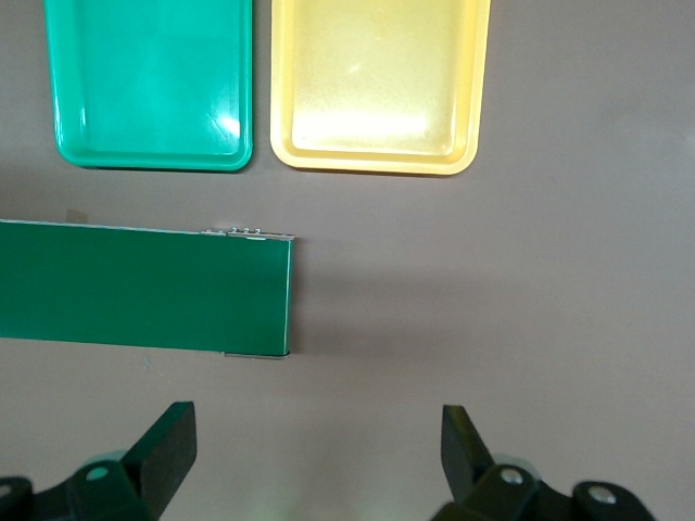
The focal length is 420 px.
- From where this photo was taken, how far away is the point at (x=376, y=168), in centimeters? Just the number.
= 54.4
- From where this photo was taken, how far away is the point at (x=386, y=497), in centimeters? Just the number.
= 64.9
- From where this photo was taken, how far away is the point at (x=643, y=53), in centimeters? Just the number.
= 54.2
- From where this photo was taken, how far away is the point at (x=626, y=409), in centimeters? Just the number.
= 62.5
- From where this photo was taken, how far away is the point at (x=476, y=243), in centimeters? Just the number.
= 58.3
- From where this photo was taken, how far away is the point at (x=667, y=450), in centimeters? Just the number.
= 63.6
